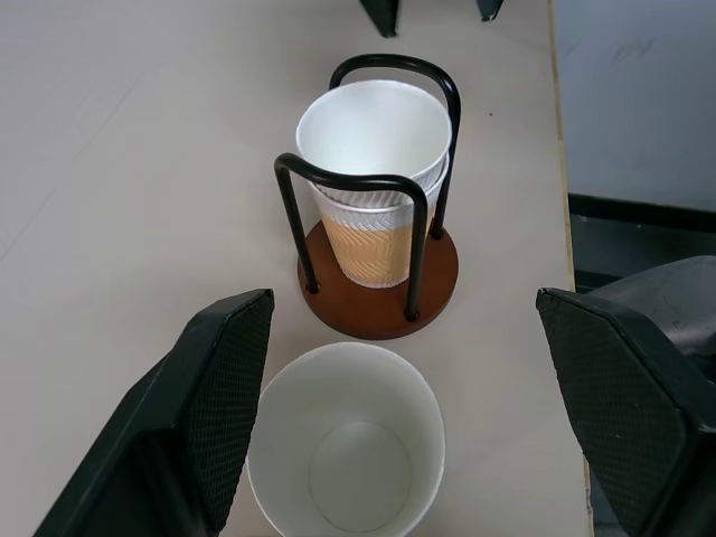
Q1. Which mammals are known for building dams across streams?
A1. Beavers

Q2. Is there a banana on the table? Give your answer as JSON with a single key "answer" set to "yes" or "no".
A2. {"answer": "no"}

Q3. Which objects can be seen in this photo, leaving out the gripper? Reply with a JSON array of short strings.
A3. ["paper cups", "cup holder with a round brown base", "table"]

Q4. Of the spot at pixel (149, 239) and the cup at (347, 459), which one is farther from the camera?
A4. The spot at pixel (149, 239).

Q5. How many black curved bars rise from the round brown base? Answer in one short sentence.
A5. Two black curved bars rise from the base.

